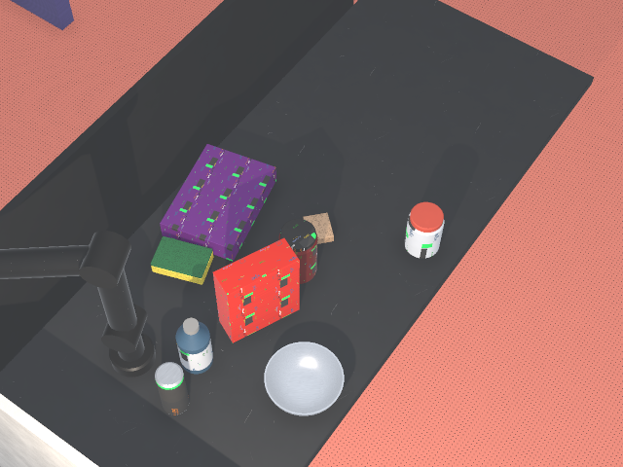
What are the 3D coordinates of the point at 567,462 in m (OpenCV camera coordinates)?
(0.648, 0.581, 2.628)

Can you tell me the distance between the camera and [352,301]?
216.7 cm

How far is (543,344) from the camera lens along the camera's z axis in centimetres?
280.8

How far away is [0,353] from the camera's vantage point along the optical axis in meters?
2.22

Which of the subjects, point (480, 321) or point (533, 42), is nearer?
point (480, 321)

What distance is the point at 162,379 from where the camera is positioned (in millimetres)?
1918

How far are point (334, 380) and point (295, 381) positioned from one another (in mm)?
79

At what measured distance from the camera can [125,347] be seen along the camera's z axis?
196.7cm

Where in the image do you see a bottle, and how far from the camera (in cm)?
(195, 346), 198.3 cm

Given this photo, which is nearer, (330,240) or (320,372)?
(320,372)

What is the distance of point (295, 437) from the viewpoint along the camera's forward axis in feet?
6.57

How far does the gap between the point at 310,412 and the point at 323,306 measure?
0.806ft

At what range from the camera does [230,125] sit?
260.5 cm

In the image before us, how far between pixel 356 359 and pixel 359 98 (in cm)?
68.7

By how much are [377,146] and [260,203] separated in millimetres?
320

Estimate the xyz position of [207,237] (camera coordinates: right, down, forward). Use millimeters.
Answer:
(-219, 9, 2188)

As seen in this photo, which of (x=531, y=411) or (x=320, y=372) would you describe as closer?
(x=320, y=372)

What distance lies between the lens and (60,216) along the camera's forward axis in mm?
2147
